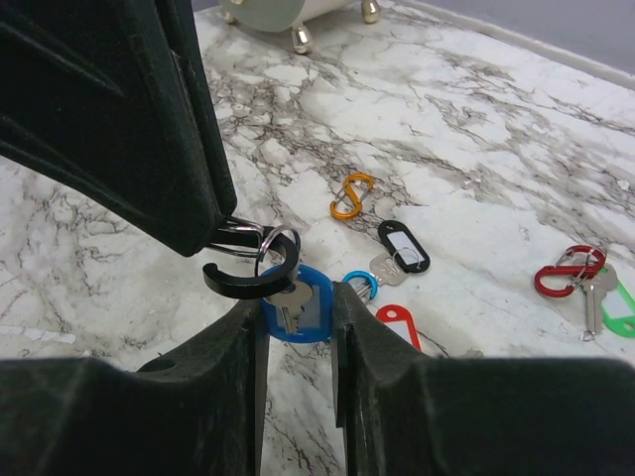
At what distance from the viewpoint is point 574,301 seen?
0.23 meters

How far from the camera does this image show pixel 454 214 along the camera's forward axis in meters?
0.29

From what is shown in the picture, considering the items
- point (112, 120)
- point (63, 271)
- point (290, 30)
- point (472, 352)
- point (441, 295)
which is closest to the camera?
point (112, 120)

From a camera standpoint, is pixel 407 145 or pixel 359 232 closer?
pixel 359 232

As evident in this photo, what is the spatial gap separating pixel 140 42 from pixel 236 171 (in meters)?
0.26

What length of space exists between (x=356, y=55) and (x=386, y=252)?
12.07 inches

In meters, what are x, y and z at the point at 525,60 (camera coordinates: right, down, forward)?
(0.234, -0.203, 0.439)

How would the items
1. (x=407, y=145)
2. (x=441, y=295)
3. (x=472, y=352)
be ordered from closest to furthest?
(x=472, y=352)
(x=441, y=295)
(x=407, y=145)

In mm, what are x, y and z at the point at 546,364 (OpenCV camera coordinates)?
(20, 11, 34)

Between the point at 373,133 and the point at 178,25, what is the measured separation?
0.941 feet

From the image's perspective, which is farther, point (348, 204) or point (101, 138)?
point (348, 204)

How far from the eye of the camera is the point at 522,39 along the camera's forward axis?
0.48m

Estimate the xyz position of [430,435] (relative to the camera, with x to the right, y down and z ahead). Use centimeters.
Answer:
(1.0, 1.8, 3.5)

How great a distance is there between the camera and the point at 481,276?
9.81 inches

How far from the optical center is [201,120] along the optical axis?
0.09m

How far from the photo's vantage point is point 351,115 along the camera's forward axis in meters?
0.38

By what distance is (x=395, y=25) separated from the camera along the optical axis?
1.711 feet

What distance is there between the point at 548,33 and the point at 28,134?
1.874 ft

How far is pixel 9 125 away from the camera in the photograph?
0.274ft

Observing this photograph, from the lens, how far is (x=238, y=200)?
0.31 metres

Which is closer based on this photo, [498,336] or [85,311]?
[498,336]

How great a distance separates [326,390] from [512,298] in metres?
0.13

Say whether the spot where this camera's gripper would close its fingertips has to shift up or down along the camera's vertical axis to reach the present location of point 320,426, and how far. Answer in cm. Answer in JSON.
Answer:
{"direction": "down", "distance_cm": 7.5}

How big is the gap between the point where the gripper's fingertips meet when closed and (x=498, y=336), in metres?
0.14

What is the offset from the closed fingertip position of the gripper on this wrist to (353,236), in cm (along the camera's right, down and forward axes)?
(3.1, -2.1, 12.7)

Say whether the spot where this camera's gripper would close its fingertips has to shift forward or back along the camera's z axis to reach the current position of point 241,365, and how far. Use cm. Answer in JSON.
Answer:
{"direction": "back", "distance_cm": 6.8}

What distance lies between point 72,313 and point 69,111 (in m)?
0.21
